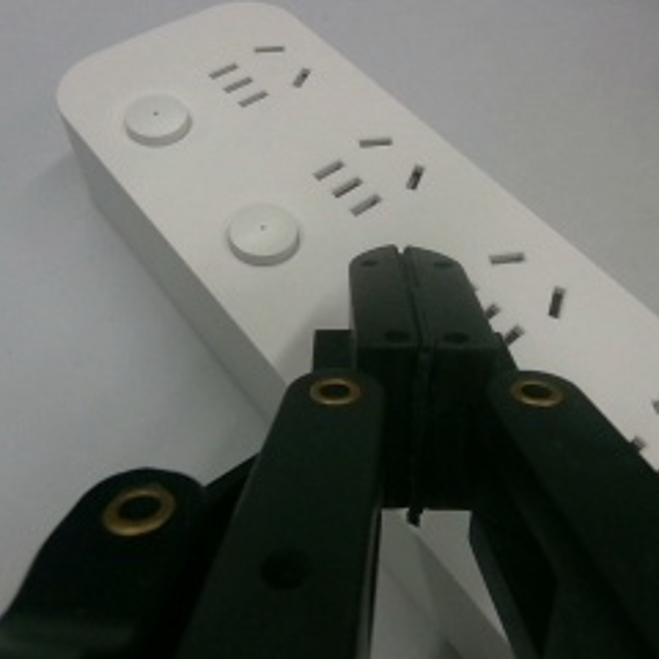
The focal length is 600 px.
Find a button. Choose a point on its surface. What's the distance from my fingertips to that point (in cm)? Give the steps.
Where the fingertips would meet: pixel (413, 363), depth: about 11.2 cm
Button: pixel (264, 234), depth: about 12.1 cm
Ahead = object depth - fingertip depth = 12.1 - 11.2 = 0.9 cm
Right of the fingertips: about -2.9 cm
Down from the fingertips: about -2.6 cm
Straight-line distance = sqrt(ahead^2 + right^2 + down^2) = sqrt(0.9^2 + (-2.9)^2 + (-2.6)^2) = 4.0 cm
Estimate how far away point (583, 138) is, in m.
0.19
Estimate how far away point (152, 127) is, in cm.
13.4
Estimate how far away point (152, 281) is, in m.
0.15
